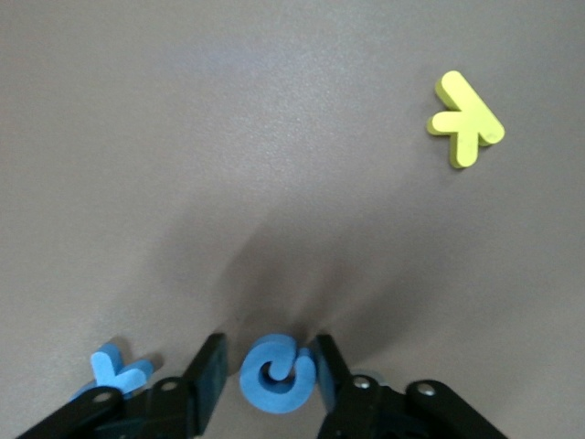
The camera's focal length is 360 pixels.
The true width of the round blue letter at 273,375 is 1.2 inches.
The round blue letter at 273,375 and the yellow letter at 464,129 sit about 4.9 inches from each other.
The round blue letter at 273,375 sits 5.7 inches from the camera.
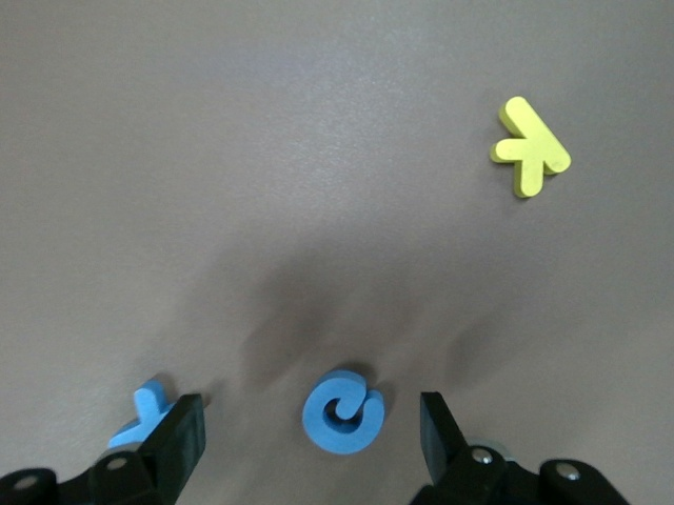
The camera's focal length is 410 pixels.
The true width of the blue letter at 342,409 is 1.2 inches.
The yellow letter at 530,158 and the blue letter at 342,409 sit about 4.7 inches from each other.
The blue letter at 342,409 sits 6.3 inches from the camera.
